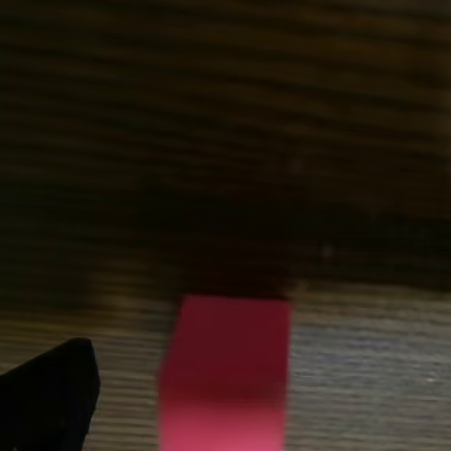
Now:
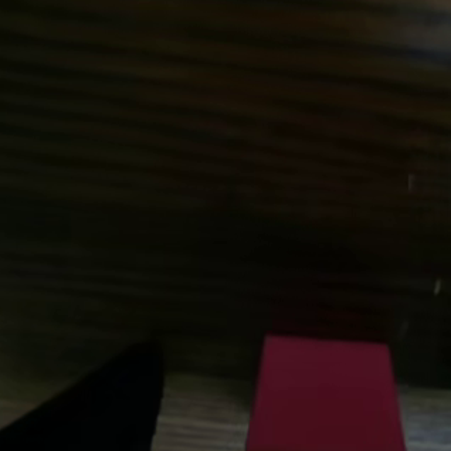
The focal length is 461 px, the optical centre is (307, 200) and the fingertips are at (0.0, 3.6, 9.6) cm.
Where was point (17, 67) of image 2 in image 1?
out of view
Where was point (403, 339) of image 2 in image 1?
[304, 294]
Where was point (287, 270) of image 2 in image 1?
[201, 236]
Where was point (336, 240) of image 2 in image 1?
[242, 212]
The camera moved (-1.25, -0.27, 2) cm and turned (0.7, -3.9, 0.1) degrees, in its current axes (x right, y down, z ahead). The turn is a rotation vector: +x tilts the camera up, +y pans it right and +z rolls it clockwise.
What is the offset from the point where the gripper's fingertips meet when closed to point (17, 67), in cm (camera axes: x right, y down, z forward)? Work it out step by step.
Match in image 1: out of view, so can't triangulate
Depth ≈ 7.7 cm
Right of the camera = (x − centre x) × depth ÷ focal length = (17 − 307) × 7.7 ÷ 461 = -4.8 cm
Down from the camera = (y − centre y) × depth ÷ focal length = (67 − 200) × 7.7 ÷ 461 = -2.2 cm
Offset = (right, down, depth) − fingertips = (-4.8, -2.2, 7.7) − (0.0, 3.6, 9.6) = (-4.8, -5.8, -1.9) cm
Between the fingers? no
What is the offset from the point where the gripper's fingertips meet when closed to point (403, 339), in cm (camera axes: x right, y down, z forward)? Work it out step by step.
Match in image 1: (304, 294)
Lens distortion: small
Without the rotation = (304, 294) rotated by (-0.7, 3.9, -0.1) degrees = (336, 300)
Shift in x = 336 − 403 = -67 px
Pixels from centre = 336 − 307 = 29 px
Depth = (focal length × move right − pixels from centre × move ahead) ÷ shift = (461 × (-1.25) − 29 × 2) ÷ (-67) = (-576.25 − 58) ÷ (-67) = -634.25 ÷ (-67) = 9.5 cm
Right of the camera = (x − centre x) × depth ÷ focal length = (403 − 307) × 9.5 ÷ 461 = 2.0 cm
Down from the camera = (y − centre y) × depth ÷ focal length = (339 − 200) × 9.5 ÷ 461 = 2.9 cm
Offset = (right, down, depth) − fingertips = (2.0, 2.9, 9.5) − (0.0, 3.6, 9.6) = (2.0, -0.7, -0.1) cm
Between the fingers? yes
